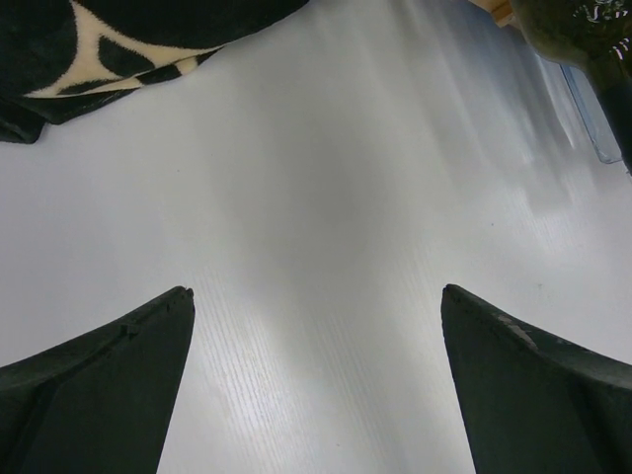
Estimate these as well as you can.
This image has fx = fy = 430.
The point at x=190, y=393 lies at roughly 36.2 centimeters from the camera.
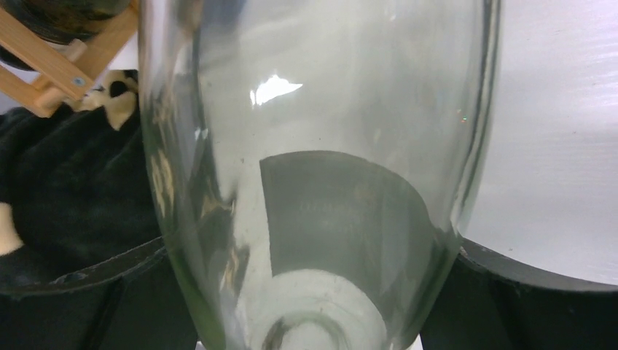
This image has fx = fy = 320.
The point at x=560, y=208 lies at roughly 19.9 centimeters from the camera.
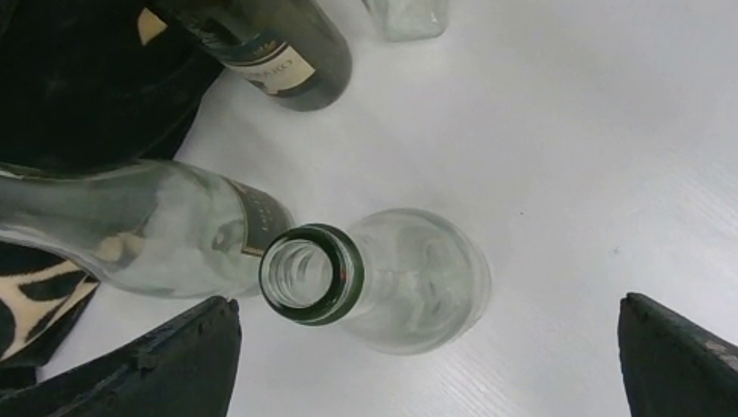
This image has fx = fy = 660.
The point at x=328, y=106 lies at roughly 52.2 centimeters from the camera.
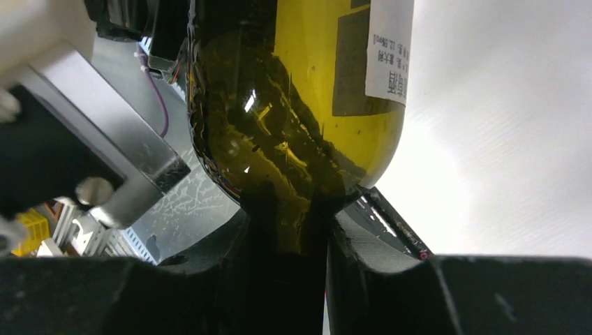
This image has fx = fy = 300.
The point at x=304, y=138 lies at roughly 8.6 centimeters from the camera.
